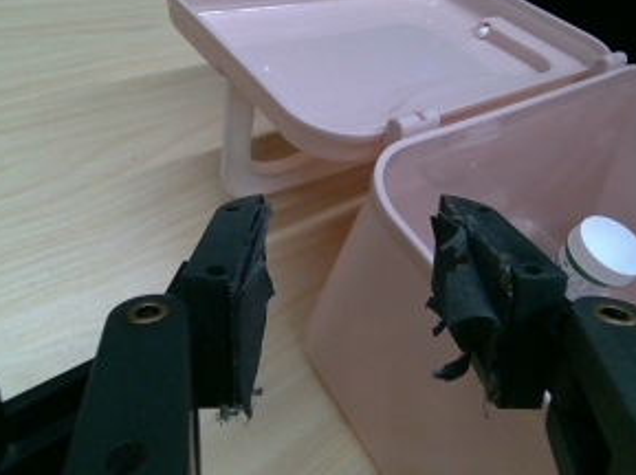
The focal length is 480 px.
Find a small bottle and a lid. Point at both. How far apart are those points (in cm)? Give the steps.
Small bottle: at (601, 260), depth ≈ 25.5 cm
Lid: at (355, 42), depth ≈ 27.9 cm
Offset across the image ≈ 18.1 cm
Depth offset = 27.9 - 25.5 = 2.4 cm
Straight-line distance = √(offset across the image² + depth offset²) = √(18.1² + 2.4²) = 18.3 cm
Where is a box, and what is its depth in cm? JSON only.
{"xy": [564, 135], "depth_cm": 25.5}
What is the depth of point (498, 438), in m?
0.143
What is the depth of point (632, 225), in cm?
28.9
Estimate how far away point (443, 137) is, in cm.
17.8
